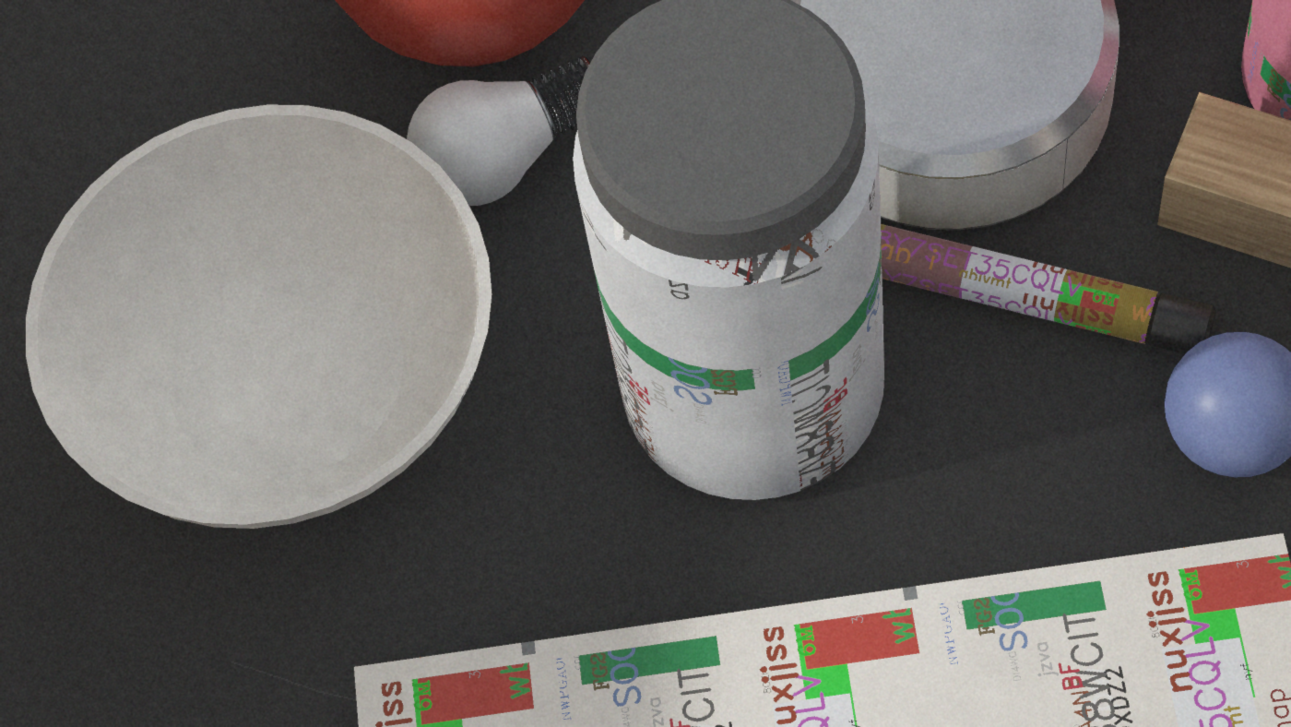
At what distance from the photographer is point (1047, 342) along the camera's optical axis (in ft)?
2.338

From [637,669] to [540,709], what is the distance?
25 mm

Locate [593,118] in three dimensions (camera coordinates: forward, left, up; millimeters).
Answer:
(592, 11, 51)

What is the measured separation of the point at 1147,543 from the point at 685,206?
0.566ft

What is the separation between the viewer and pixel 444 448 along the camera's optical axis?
0.714 meters

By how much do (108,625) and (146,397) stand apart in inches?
2.33

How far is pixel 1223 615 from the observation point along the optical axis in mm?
665

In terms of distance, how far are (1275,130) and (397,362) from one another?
0.228 m

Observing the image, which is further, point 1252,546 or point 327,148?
point 327,148

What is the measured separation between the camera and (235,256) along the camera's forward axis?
2.412 ft

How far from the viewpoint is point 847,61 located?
593 millimetres

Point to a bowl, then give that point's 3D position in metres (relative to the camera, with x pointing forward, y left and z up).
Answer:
(258,315), at (0.731, 0.100, 0.012)

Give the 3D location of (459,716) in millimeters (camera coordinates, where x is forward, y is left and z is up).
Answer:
(670, 44, -83)

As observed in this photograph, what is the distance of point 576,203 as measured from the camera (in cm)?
74.2

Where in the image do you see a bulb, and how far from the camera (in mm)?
(495, 128), 720 mm

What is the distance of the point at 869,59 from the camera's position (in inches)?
28.07

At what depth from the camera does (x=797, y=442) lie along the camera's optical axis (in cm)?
66.9

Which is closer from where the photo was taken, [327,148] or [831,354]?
[831,354]
